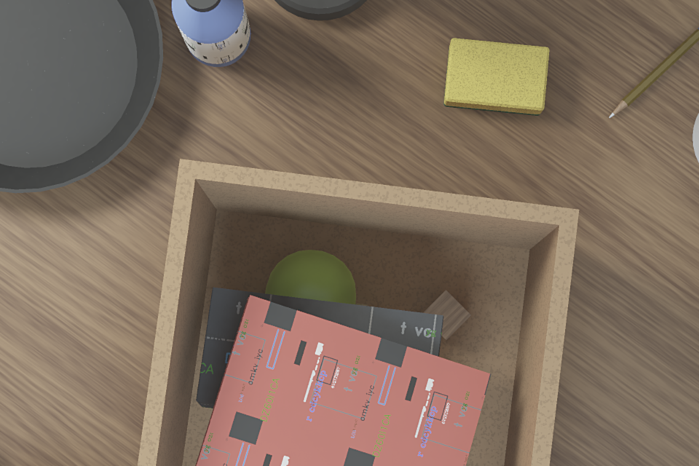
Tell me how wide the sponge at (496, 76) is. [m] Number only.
0.06
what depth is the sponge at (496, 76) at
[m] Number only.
1.51
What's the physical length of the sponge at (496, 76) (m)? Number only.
0.09
